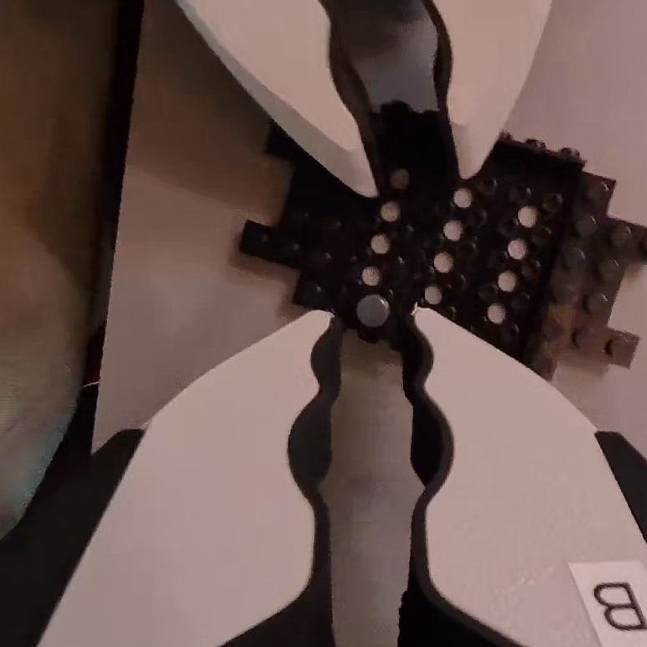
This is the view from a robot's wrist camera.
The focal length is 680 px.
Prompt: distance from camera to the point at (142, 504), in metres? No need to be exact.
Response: 0.08 m

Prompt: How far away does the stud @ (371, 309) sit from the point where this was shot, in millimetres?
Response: 162 mm

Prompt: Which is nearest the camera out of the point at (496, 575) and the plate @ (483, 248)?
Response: the point at (496, 575)

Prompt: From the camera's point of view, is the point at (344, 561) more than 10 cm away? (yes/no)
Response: yes

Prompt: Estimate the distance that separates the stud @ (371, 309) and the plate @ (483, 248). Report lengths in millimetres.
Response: 31 mm

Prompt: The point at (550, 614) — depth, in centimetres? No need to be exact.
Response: 7 cm

